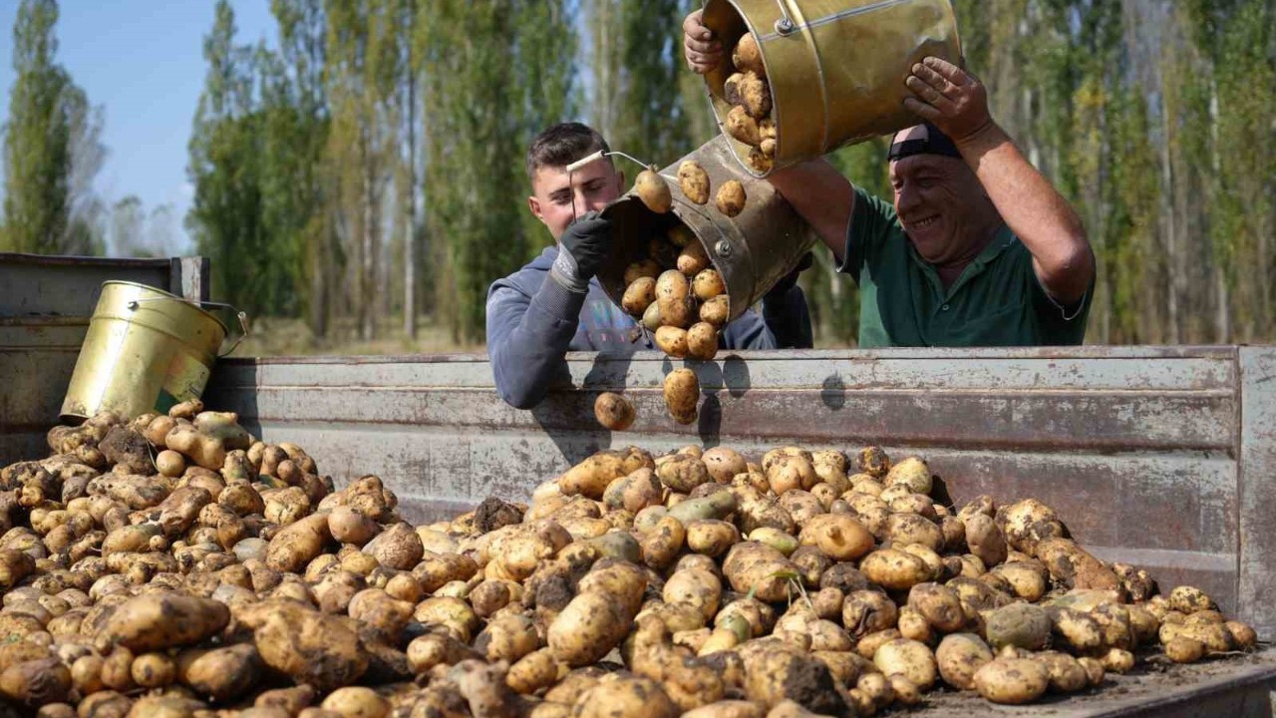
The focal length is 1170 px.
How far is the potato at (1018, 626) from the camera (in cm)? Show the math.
Edge pixels: (984, 626), (1052, 626)
True size ≈ 14.6 cm
Size in the image = 1052 - 984 = 68 px
Distance from the camera = focal length * true size / size in the image = 1170 * 14.6 / 68 = 251.2 cm
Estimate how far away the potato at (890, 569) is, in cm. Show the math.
Edge pixels: (868, 554), (924, 581)
True size ≈ 14.7 cm
Size in the image = sqrt((924 - 868)^2 + (581 - 554)^2) = 62 px
Distance from the camera = focal length * true size / size in the image = 1170 * 14.7 / 62 = 277.4 cm
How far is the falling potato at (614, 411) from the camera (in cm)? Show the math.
Edge pixels: (593, 411), (636, 411)
True size ≈ 14.1 cm
Size in the image = 636 - 593 = 43 px
Distance from the camera = focal length * true size / size in the image = 1170 * 14.1 / 43 = 383.7 cm
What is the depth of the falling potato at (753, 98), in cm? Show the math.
Edge pixels: (751, 71), (759, 119)
True size ≈ 15.4 cm
Size in the image = sqrt((759 - 751)^2 + (119 - 71)^2) = 49 px
Distance from the camera = focal length * true size / size in the image = 1170 * 15.4 / 49 = 367.7 cm
